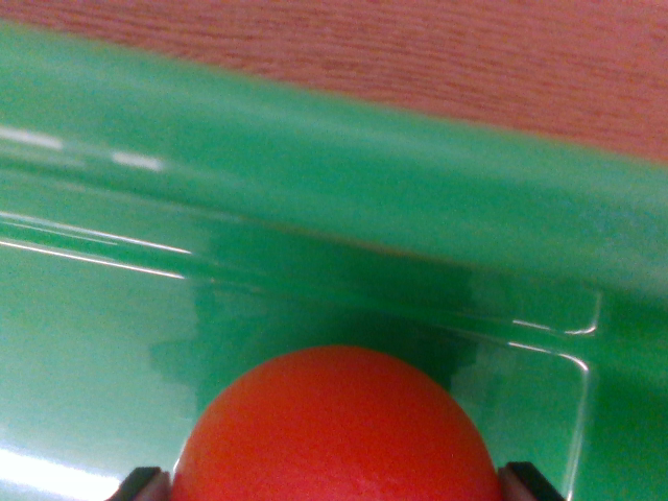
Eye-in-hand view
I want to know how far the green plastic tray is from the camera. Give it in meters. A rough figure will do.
0.17 metres
